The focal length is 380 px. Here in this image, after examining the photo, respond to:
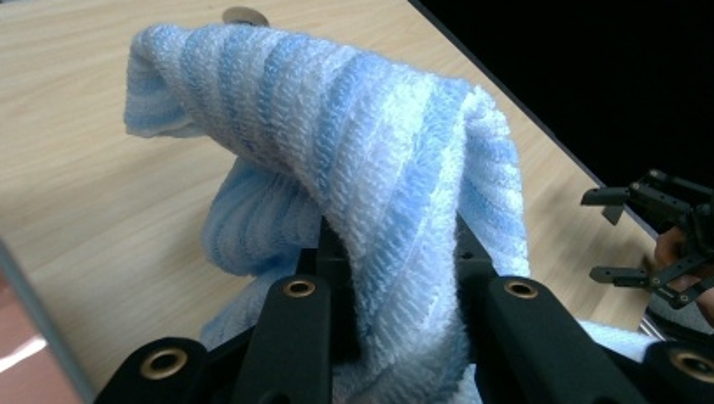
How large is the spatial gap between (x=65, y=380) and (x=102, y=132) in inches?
7.16

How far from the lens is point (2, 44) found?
0.998 feet

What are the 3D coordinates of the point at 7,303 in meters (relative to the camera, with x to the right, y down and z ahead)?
(-0.211, 0.061, 0.225)

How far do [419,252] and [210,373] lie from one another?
0.04 metres

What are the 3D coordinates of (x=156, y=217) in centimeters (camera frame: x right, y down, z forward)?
(-15.0, 1.2, 28.1)

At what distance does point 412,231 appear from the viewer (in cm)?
7.5

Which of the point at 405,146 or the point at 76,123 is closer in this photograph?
the point at 405,146

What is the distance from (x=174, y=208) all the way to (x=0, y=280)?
0.352 ft

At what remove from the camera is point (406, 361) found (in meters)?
0.07

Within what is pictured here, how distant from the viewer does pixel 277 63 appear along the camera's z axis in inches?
3.62

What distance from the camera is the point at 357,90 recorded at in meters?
0.08

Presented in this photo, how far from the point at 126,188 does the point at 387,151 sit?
0.893ft

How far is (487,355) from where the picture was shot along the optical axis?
7.4 cm

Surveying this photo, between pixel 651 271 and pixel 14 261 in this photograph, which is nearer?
pixel 14 261

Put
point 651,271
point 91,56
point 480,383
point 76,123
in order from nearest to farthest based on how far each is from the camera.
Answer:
point 480,383, point 76,123, point 91,56, point 651,271

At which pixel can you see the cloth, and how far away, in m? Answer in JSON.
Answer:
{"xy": [368, 160], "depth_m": 0.080}

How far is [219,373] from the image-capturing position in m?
0.07

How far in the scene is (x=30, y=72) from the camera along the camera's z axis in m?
0.30
